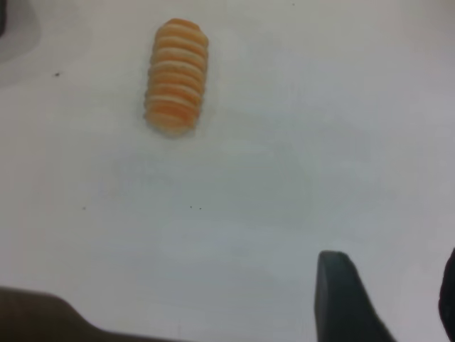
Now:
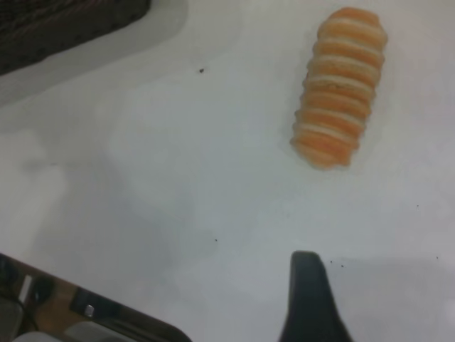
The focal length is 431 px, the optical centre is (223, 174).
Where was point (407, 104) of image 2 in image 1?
[231, 87]
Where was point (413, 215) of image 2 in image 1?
[248, 162]
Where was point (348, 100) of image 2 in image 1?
[184, 76]
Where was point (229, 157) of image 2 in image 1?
[90, 138]
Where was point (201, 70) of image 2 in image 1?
[57, 74]
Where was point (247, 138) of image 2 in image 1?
[105, 122]
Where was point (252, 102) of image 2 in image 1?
[107, 95]
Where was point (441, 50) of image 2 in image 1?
[248, 51]
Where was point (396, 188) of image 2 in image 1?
[232, 145]
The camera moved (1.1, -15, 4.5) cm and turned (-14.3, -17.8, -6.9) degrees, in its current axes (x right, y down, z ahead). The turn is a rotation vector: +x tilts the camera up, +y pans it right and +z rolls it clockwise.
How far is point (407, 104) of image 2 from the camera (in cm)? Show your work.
Same point in image 1: (231, 87)
Lens distortion: small
With the camera's turn undone = (231, 87) rotated by (14.3, 17.8, 6.9) degrees = (398, -33)
Parallax in y = -33 - 104 = -137 px
Pixels from centre = -33 - 174 = -207 px
Depth = (focal length * move down - pixels from centre * move ahead) / parallax = (431 * (-15) - (-207) * 4.5) / (-137) = (-6465 - (-931.5)) / (-137) = -5533.5 / (-137) = 40.4 cm
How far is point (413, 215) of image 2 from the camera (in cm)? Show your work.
Same point in image 1: (248, 162)
Lens distortion: small
With the camera's turn undone = (248, 162) rotated by (14.3, 17.8, 6.9) degrees = (402, 58)
Parallax in y = 58 - 215 = -157 px
Pixels from centre = 58 - 174 = -116 px
Depth = (focal length * move down - pixels from centre * move ahead) / parallax = (431 * (-15) - (-116) * 4.5) / (-157) = (-6465 - (-522)) / (-157) = -5943 / (-157) = 37.9 cm
